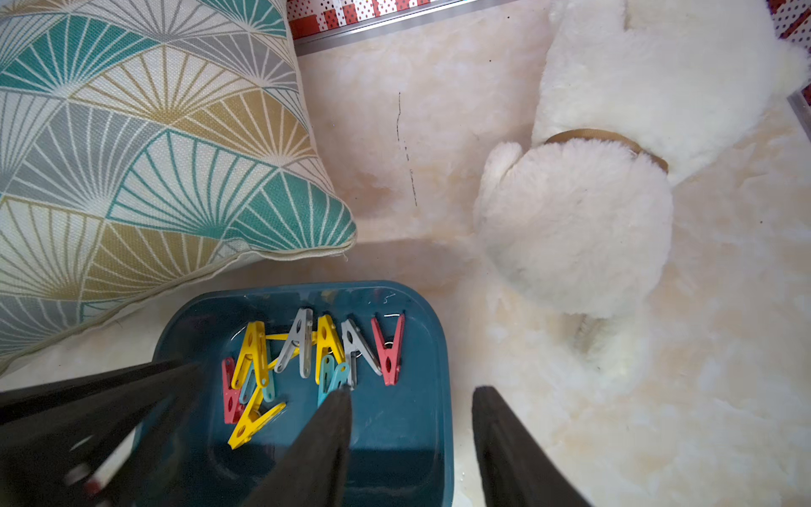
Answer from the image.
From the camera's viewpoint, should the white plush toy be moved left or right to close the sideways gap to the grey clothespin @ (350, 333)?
left
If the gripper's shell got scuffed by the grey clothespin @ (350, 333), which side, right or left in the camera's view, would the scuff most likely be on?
left
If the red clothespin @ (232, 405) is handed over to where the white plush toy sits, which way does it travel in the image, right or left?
right
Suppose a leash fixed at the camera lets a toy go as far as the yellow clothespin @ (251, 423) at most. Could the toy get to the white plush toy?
yes
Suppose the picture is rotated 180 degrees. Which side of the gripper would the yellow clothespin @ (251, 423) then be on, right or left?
right
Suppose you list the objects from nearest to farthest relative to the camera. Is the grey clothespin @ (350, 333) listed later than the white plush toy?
yes
